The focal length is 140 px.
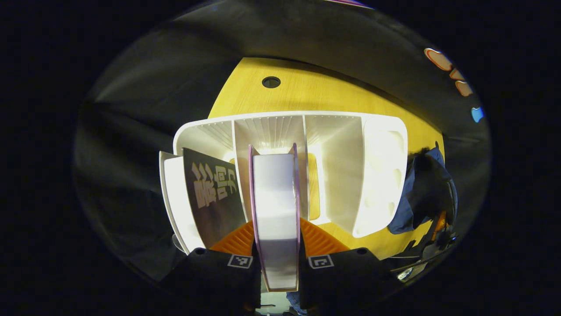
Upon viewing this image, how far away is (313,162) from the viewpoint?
12.61 inches

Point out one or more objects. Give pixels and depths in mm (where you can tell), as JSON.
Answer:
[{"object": "bookshelf", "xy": [381, 131], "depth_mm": 170}, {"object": "pink-edged book", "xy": [275, 206], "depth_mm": 98}, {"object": "black book", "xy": [213, 193]}]

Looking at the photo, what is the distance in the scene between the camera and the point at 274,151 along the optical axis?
0.31 meters

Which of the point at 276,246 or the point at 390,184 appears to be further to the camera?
the point at 390,184

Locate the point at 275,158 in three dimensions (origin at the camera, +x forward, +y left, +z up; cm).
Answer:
(10.2, 0.4, 0.3)

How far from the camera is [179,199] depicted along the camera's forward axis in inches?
3.51

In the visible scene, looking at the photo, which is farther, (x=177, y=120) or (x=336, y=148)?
(x=177, y=120)

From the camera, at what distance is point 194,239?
3.43 inches

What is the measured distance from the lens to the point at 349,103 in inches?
13.26

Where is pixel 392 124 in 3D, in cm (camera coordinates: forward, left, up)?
(16.4, -17.7, 6.8)

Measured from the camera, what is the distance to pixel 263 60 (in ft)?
1.10

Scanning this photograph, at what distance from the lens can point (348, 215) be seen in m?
0.21

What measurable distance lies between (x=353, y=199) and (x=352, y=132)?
11.8 cm

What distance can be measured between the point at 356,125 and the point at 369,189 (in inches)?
4.32

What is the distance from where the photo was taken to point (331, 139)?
0.837 feet

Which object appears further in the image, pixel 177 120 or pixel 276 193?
pixel 177 120

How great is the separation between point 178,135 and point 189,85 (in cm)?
33.6

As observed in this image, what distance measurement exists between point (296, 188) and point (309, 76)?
395mm
